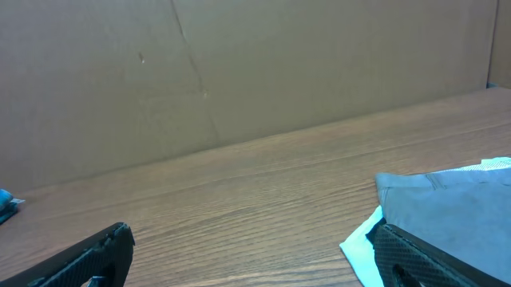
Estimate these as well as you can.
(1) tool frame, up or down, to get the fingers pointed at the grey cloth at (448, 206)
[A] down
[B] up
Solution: A
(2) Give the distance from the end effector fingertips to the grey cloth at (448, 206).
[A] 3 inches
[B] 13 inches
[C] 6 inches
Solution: B
